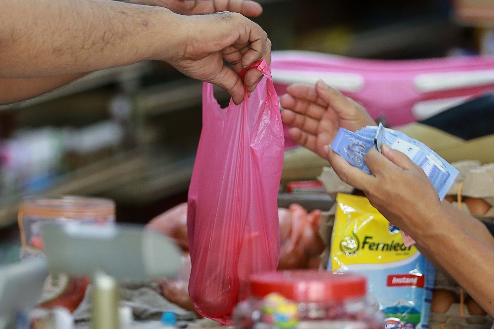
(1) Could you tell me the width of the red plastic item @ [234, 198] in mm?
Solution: ~90 millimeters
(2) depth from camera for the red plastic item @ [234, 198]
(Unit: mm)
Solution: ~850 millimeters
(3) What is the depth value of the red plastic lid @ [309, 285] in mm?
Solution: ~619 millimeters
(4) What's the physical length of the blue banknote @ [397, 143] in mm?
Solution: ~128 millimeters
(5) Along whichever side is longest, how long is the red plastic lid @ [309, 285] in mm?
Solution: ~86 millimeters
